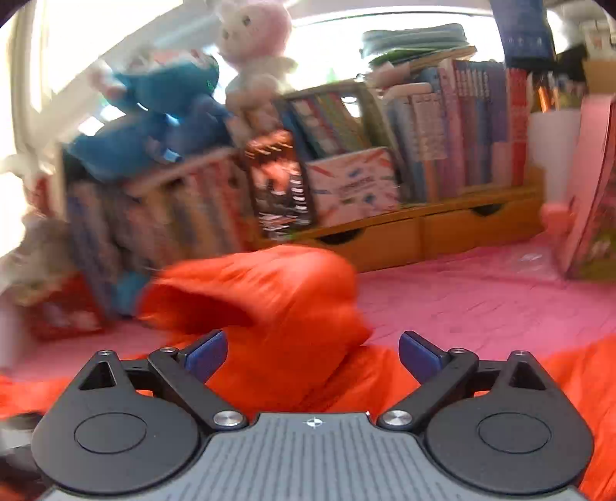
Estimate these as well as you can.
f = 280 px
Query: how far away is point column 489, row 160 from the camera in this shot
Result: 39.7 cm.
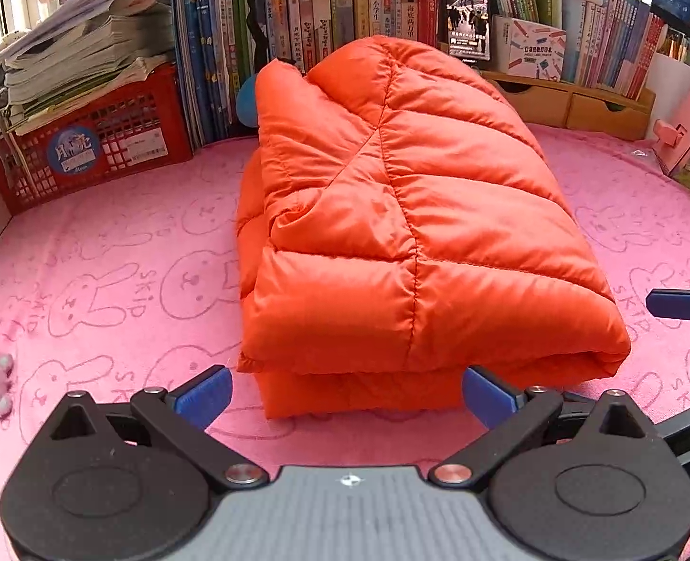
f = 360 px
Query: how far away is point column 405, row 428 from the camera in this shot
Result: 18.3 cm.
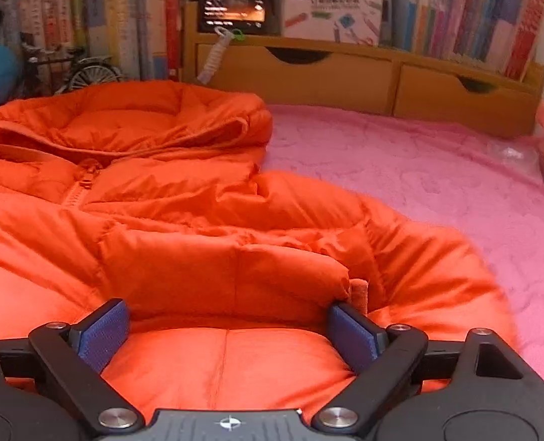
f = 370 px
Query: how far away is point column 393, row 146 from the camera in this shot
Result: 37.4 cm.
